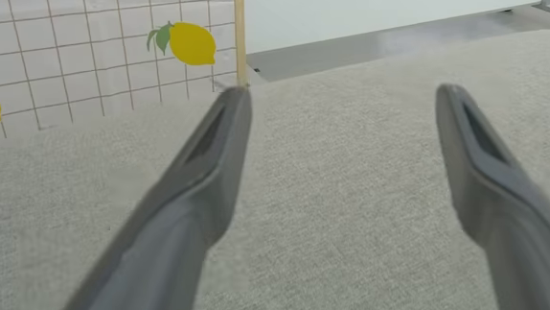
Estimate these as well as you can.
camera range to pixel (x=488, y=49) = 0.44 meters
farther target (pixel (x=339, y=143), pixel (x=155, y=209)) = pixel (x=339, y=143)
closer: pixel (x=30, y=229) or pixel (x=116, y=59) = pixel (x=30, y=229)
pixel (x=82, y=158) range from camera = 0.29 meters
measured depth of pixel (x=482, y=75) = 0.39 meters
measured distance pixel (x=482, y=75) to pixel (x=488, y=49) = 0.08 meters
